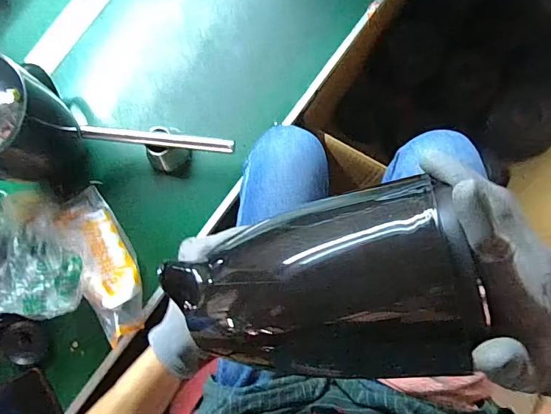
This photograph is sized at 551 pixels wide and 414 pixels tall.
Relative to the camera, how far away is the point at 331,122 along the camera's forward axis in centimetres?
94.6

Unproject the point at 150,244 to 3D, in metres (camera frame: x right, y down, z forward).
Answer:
(-0.171, 0.051, 0.561)

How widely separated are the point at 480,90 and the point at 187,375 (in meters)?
0.801

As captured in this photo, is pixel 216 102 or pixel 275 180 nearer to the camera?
pixel 275 180

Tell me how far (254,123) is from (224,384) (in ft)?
1.143

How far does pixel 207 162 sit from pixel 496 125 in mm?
628

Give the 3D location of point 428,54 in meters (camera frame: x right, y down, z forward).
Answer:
(0.316, -0.317, 0.873)

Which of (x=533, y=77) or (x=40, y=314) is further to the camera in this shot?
(x=533, y=77)

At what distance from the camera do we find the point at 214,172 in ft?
1.937

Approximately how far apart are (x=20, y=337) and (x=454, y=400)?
54.9 cm

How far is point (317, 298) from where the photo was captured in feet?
1.402

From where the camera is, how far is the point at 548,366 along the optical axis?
258 mm

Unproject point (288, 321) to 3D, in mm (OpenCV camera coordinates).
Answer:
(12, 112, 410)

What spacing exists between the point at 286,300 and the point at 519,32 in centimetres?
71.2

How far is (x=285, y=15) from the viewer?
0.614 meters

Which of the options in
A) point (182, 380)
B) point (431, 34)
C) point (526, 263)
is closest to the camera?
point (526, 263)

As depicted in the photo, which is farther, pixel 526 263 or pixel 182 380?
pixel 182 380

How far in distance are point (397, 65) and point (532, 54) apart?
9.55 inches

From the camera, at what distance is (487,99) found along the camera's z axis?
2.829 feet

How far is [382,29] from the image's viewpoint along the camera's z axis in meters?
0.871

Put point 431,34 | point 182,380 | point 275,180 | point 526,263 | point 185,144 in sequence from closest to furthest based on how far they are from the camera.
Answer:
1. point 526,263
2. point 182,380
3. point 275,180
4. point 185,144
5. point 431,34

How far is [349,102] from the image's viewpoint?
0.937m

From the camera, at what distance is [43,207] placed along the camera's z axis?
50.8 centimetres
